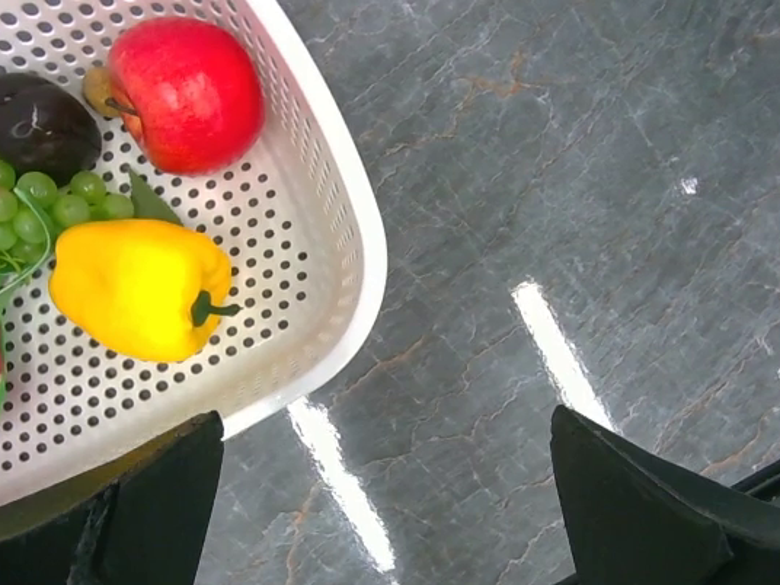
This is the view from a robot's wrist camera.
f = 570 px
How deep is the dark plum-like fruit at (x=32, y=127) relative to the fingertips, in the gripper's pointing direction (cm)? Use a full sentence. Along the gripper's pointing direction, the dark plum-like fruit at (x=32, y=127) lies ahead of the fingertips by 19.1cm.
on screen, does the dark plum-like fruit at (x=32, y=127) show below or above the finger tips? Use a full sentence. The dark plum-like fruit at (x=32, y=127) appears above the finger tips in the picture.
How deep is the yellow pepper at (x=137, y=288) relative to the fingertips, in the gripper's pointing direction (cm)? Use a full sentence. Along the gripper's pointing direction, the yellow pepper at (x=137, y=288) lies ahead of the fingertips by 12.2cm.
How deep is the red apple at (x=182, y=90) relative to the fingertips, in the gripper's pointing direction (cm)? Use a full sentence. Along the gripper's pointing direction, the red apple at (x=182, y=90) lies ahead of the fingertips by 19.0cm.
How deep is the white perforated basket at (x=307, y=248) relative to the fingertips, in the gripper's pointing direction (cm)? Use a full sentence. Along the gripper's pointing direction, the white perforated basket at (x=307, y=248) lies ahead of the fingertips by 19.1cm.
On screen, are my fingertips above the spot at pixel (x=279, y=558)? Yes.
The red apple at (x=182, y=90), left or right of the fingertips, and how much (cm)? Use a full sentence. For the fingers to line up with the red apple at (x=182, y=90), the hand should shift 9.8cm left.
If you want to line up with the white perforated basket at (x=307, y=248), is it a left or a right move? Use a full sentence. The lateral correction needed for the white perforated basket at (x=307, y=248) is to the left.
